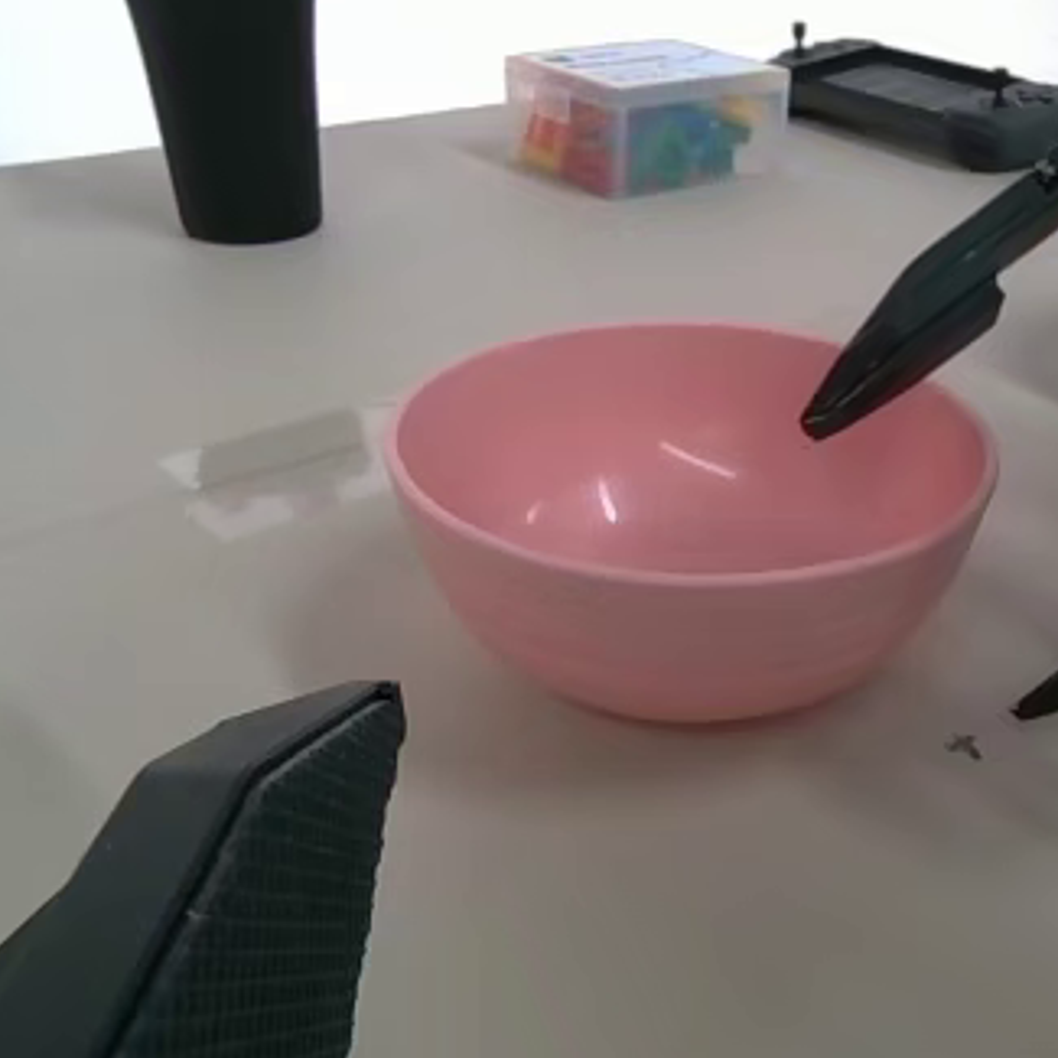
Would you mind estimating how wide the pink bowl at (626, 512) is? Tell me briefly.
11.3cm, roughly.
